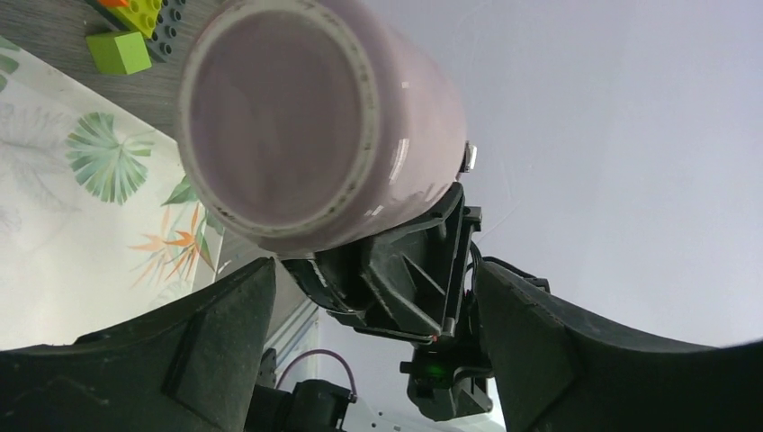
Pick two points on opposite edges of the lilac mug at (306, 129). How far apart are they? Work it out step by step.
Real span ≈ 11.2 cm
Opposite edges: (178, 129), (465, 129)
Span in the image = 465 − 178 = 287 px
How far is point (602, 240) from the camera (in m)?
0.660
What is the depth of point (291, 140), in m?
0.123
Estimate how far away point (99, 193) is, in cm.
27.7
